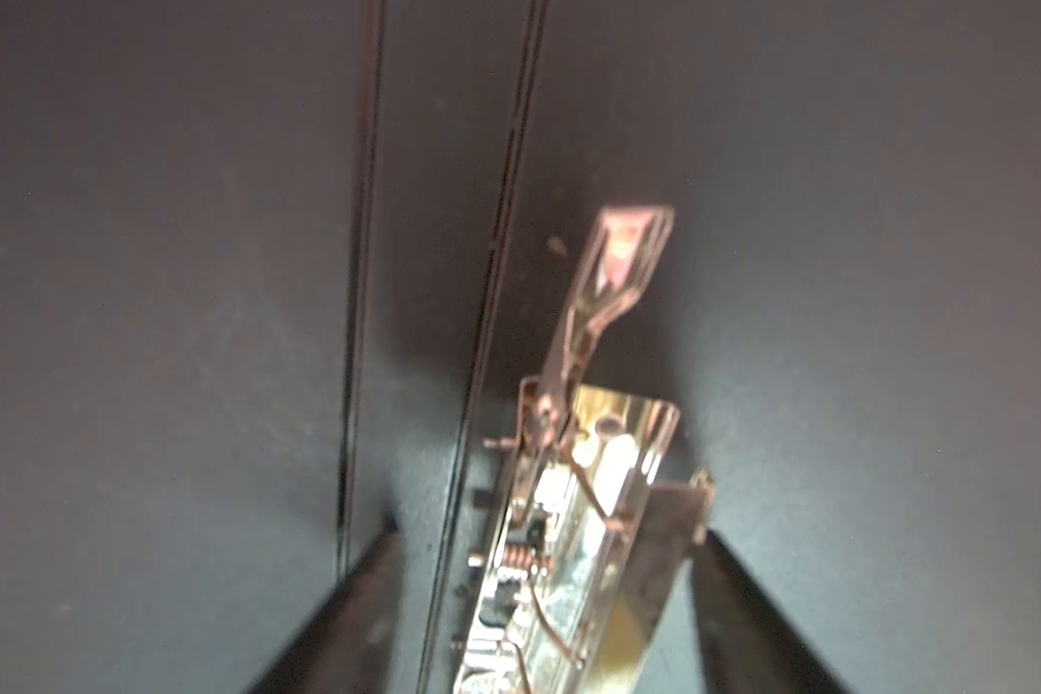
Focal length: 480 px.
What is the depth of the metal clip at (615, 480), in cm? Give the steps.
Actual span ≈ 3.5 cm
Edge pixels: (507, 457), (711, 501)
Span in pixels = √((711 − 507)² + (501 − 457)²) = 209 px
Distance = focal length × actual span / span in pixels = 480 × 3.5 / 209 = 8.0 cm
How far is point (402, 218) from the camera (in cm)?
7.2
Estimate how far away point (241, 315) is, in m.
0.078
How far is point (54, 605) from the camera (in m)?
0.102
